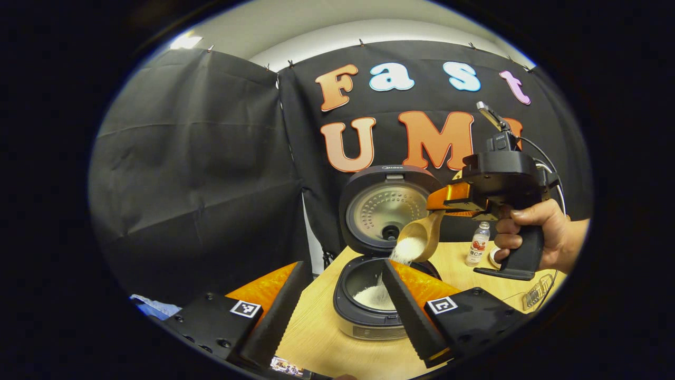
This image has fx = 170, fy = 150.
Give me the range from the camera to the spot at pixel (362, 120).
Looks like 30.2 inches.
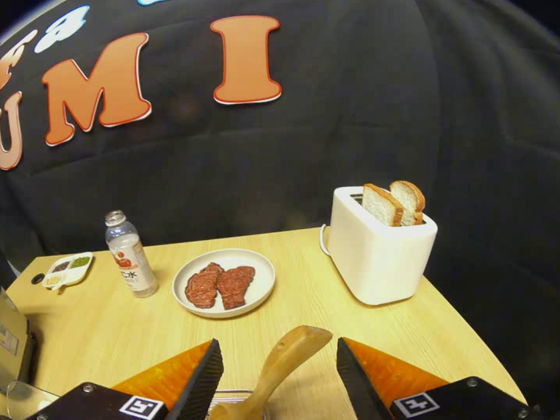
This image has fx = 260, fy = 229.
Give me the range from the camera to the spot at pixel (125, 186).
Looks like 23.5 inches.
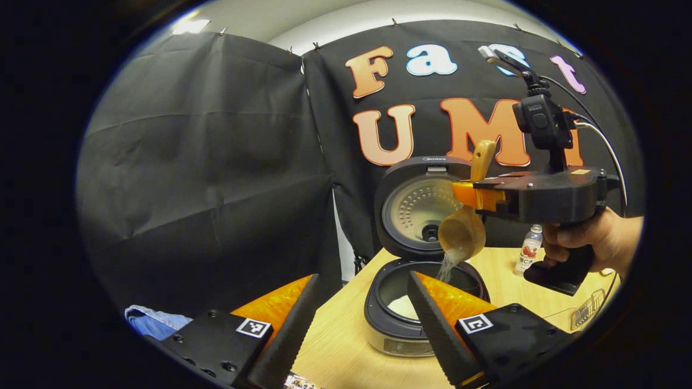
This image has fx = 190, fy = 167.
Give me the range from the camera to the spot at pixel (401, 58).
Looks like 25.9 inches.
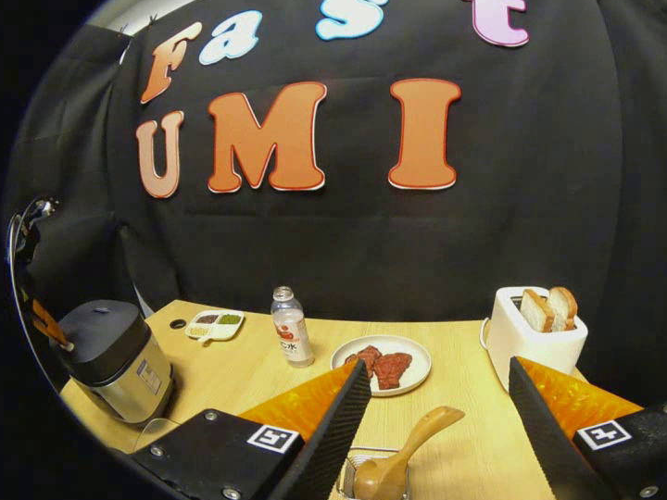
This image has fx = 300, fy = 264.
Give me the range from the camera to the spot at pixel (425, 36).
Looks like 21.6 inches.
